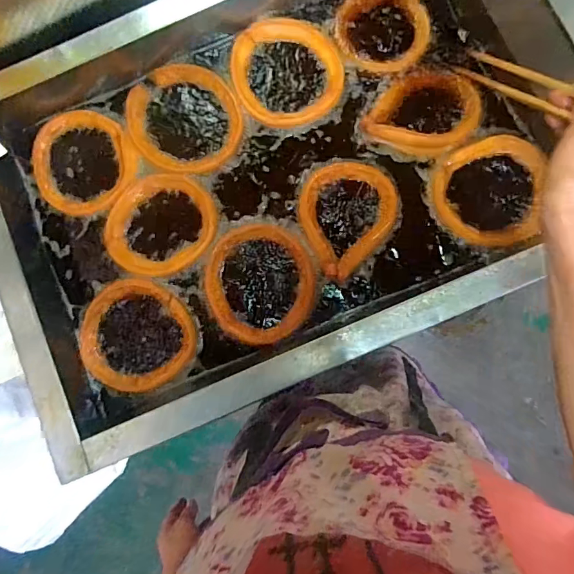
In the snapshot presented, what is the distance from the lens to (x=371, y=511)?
25.5 centimetres

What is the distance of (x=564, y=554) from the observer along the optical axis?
230 mm

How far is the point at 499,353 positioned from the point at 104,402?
3.077ft

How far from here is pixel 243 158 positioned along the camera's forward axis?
658mm

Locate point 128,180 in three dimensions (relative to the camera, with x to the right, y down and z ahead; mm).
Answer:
(-250, -170, 668)

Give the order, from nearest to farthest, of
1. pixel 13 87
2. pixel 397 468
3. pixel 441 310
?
pixel 397 468
pixel 441 310
pixel 13 87

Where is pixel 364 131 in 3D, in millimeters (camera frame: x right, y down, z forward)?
(120, -243, 647)

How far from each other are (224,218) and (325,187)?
16.1cm

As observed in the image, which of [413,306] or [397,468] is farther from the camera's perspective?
[413,306]

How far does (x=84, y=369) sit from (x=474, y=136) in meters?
0.679

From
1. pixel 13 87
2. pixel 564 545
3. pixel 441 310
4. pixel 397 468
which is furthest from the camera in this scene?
pixel 13 87

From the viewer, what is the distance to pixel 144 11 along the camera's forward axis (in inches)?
24.22

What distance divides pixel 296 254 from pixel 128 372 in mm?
308

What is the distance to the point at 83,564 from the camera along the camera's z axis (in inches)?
64.34

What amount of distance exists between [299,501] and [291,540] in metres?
0.039

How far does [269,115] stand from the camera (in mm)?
656

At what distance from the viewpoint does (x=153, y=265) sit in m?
0.663

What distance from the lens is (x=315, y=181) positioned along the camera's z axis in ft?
2.088

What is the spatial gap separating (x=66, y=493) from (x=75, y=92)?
2.667ft

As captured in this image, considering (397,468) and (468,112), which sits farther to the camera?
(468,112)

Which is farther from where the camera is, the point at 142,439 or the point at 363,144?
the point at 363,144

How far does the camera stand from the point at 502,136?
1.997 ft

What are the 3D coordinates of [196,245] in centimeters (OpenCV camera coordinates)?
(-13.9, -6.6, 65.6)
